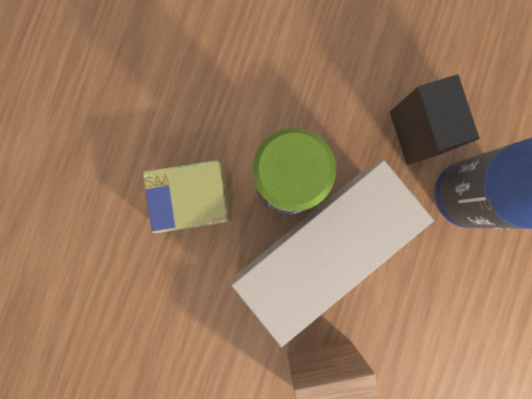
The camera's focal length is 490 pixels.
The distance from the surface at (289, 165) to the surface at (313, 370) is 0.166 metres.
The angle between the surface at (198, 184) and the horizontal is 0 degrees.
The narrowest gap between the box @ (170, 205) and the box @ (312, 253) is 0.039 metres.
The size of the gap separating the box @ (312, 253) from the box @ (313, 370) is 0.028 metres.
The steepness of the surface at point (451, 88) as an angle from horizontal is 0 degrees.
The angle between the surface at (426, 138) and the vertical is 0 degrees.
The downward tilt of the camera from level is 87 degrees.
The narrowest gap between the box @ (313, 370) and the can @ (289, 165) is 0.120 metres.
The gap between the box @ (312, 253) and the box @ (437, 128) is 0.036 metres.
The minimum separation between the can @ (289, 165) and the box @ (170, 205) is 0.026 metres.
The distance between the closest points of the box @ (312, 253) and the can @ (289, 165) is 0.007 metres.
